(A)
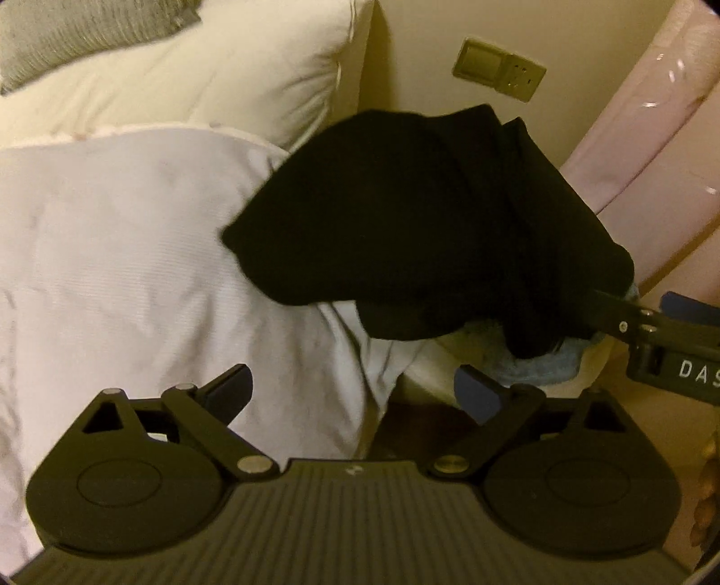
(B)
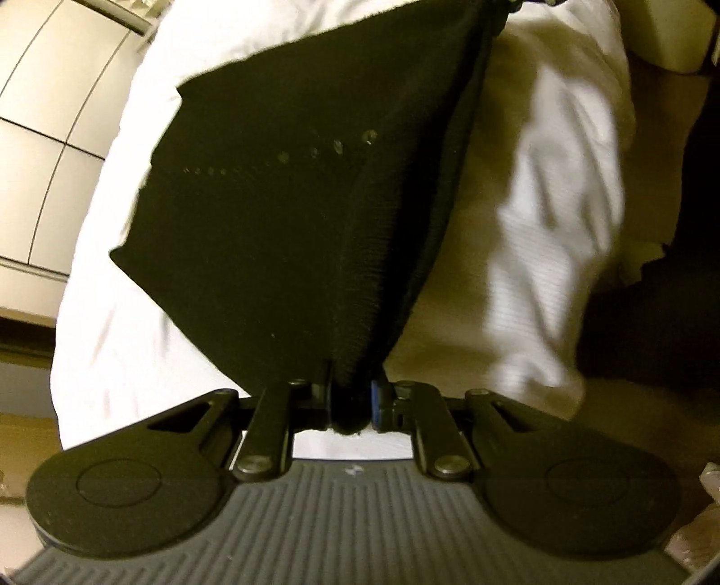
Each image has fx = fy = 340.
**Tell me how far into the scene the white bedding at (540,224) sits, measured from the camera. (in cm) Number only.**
16.0

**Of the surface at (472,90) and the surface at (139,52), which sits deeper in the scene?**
surface at (139,52)

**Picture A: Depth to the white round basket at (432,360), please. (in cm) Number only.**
37.5

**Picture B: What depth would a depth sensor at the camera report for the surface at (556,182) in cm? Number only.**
15.7

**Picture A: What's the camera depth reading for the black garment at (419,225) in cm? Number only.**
30.5

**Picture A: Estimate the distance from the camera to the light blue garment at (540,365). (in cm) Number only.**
37.1

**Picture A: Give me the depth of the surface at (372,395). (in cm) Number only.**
41.5

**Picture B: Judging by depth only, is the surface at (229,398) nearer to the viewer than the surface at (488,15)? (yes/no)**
yes

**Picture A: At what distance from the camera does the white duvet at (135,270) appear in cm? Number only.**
26.6

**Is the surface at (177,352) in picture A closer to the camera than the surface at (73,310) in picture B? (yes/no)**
yes

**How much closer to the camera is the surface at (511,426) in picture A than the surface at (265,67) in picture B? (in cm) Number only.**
28.7

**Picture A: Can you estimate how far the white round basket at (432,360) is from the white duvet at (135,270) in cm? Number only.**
33.2

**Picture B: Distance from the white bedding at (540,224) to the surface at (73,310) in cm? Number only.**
110.2

